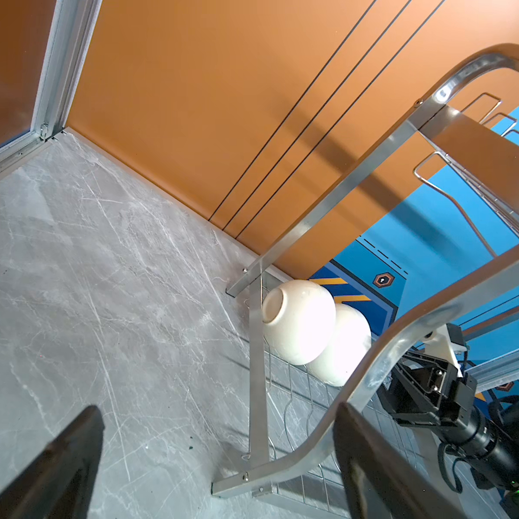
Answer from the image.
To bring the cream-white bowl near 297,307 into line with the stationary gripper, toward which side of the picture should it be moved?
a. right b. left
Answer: b. left
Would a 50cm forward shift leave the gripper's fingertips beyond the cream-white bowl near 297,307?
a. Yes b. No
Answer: a. Yes
